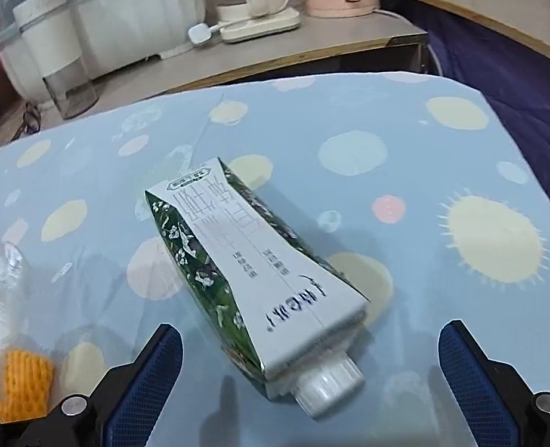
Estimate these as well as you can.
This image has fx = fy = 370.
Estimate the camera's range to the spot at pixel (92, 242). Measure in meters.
about 0.236 meters
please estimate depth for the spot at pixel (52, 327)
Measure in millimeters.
about 192 millimeters
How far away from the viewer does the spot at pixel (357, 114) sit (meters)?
about 0.279 meters
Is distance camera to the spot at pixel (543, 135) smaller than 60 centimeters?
yes
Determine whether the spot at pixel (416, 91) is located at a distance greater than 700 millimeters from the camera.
no
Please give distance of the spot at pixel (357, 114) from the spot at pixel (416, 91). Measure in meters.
about 0.072 meters
